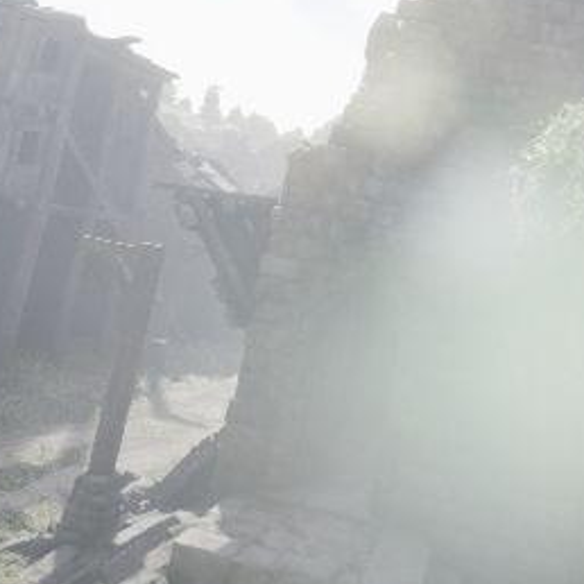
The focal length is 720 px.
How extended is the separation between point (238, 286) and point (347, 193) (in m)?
2.71

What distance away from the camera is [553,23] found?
1150 centimetres

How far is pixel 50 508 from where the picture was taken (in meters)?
14.3

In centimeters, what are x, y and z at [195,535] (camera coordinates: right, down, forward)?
(-120, 331, 1165)

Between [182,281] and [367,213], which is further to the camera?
[182,281]

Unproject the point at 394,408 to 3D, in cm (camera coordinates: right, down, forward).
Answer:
(183, 189, 1275)

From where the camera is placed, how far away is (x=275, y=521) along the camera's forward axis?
1255 centimetres

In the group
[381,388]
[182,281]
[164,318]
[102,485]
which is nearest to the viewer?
[102,485]

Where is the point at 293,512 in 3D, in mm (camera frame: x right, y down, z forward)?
(170, 3464, 12984)

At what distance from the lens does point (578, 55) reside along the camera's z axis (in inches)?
449

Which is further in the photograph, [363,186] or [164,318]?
[164,318]

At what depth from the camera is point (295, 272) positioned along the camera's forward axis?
13.1 meters

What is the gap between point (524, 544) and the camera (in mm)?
12213

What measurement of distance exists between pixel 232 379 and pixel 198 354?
2.62 m

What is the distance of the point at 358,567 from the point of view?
1141 cm

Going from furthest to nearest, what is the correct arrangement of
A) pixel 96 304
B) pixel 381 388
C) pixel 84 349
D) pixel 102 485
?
pixel 96 304
pixel 84 349
pixel 381 388
pixel 102 485

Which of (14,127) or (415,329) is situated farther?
(14,127)

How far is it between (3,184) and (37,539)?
12.9m

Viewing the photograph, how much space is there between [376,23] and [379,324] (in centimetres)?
740

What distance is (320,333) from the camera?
13230 millimetres

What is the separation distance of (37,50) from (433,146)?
1475 centimetres

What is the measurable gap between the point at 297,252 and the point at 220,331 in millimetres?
24021

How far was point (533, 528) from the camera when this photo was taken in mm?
12150
